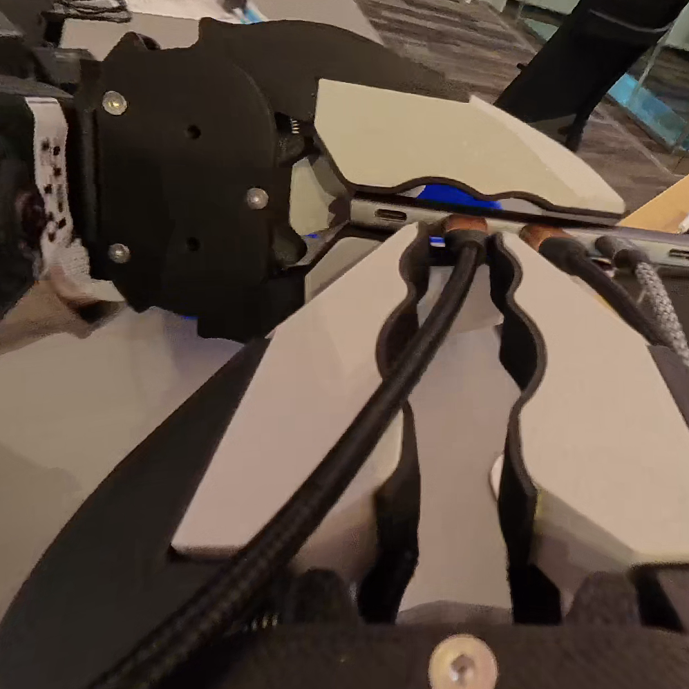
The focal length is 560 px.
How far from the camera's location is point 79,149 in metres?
0.160

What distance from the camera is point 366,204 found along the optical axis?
0.157 m

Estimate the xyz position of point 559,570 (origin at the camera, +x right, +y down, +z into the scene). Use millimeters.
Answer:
(29, 29, 72)

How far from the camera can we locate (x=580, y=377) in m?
0.082

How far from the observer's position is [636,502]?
0.211ft

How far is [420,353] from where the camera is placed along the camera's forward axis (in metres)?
0.100

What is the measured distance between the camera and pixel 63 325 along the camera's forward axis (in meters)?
0.262

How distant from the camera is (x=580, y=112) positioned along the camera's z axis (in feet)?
4.540

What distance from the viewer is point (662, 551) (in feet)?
0.195

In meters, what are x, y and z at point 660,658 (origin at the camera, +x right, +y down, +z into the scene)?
(0.029, 0.028, 0.048)

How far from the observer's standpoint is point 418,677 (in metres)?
0.052
